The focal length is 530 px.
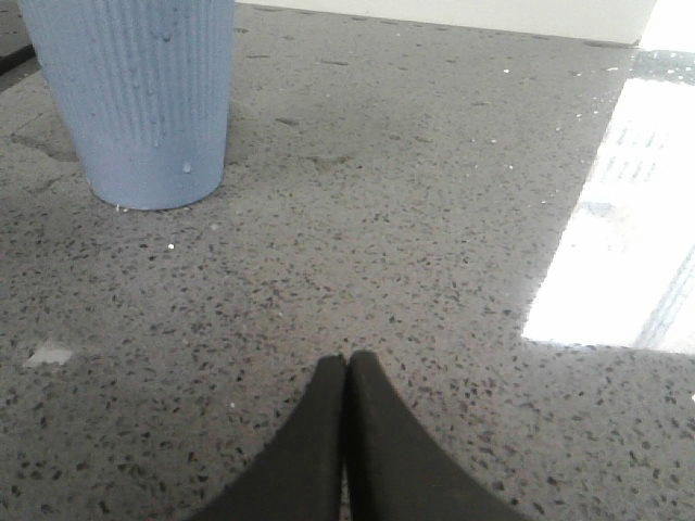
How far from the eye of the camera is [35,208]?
0.710 feet

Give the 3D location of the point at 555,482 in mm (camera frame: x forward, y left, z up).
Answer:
(142, -54, -62)

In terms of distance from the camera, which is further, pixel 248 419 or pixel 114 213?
pixel 114 213

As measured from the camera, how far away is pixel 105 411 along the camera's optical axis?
146 mm

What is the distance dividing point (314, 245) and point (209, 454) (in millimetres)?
96

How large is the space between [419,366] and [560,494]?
5.2 centimetres

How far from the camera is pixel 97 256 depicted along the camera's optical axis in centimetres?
19.7

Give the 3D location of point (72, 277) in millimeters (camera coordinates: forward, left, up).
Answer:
(187, 97, -10)

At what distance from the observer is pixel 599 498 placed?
0.459 ft

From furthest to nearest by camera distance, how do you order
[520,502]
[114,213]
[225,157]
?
1. [225,157]
2. [114,213]
3. [520,502]

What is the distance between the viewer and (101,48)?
0.572 feet

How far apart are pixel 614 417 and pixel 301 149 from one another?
7.50 inches

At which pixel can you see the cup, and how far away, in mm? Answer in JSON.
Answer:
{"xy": [136, 98], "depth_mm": 189}

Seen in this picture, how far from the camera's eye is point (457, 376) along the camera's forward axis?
6.61 inches

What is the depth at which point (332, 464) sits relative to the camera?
0.242 feet

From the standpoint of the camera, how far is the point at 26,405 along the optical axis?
14.6 centimetres

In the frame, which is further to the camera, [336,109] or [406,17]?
[406,17]

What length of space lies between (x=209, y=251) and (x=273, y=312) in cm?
4.2
